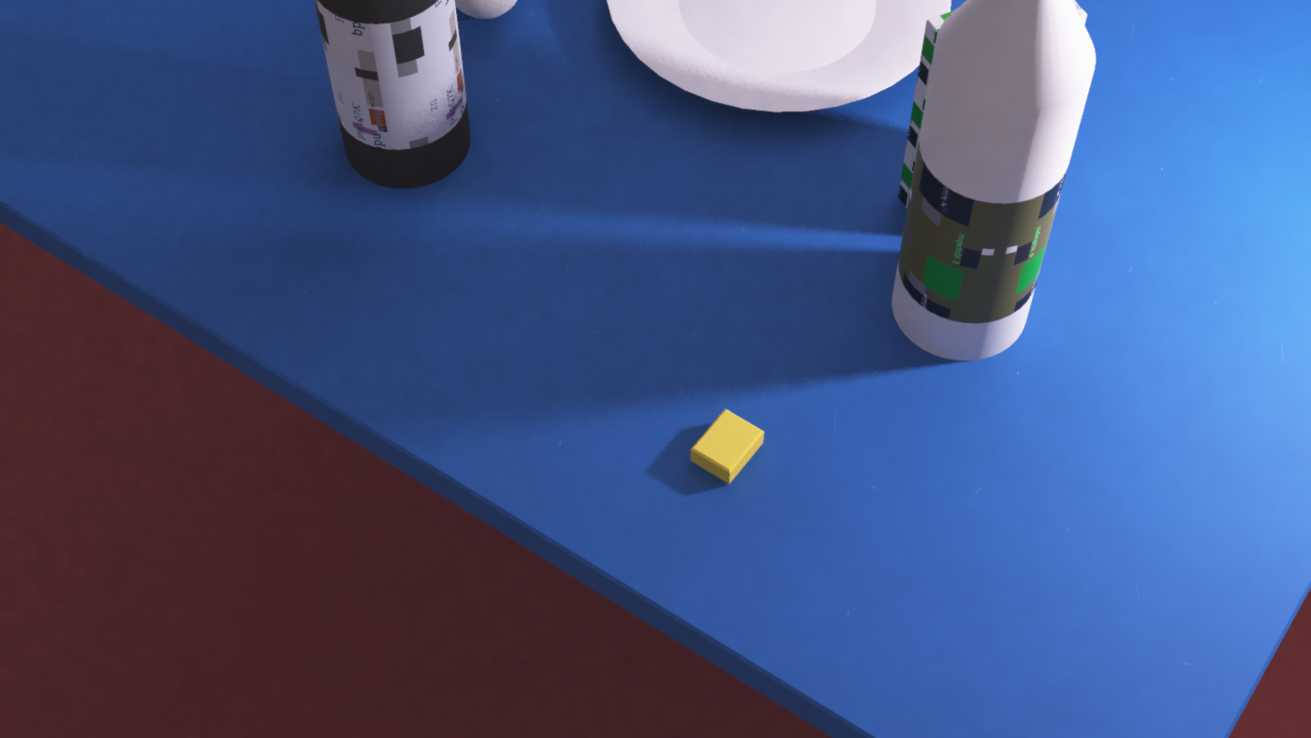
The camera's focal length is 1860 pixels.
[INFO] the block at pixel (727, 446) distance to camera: 113.7 cm.
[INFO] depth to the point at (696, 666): 204.8 cm.
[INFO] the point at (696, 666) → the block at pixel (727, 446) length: 95.2 cm.
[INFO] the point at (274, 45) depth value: 135.6 cm.
